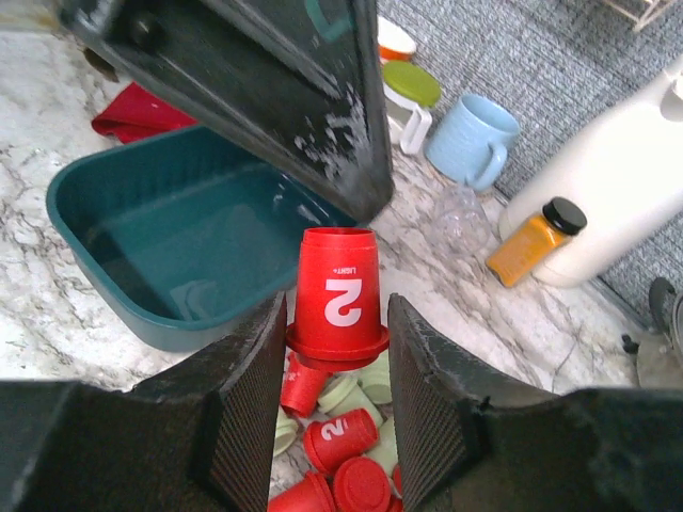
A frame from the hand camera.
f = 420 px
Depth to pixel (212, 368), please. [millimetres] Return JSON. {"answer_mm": 84}
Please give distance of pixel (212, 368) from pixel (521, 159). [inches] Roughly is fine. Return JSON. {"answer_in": 25}
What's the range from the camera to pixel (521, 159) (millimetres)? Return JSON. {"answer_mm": 613}
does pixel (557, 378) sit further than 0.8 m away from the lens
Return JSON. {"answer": false}
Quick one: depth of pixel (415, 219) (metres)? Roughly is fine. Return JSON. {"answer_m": 0.50}
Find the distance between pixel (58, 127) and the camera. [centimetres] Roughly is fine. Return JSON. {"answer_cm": 39}
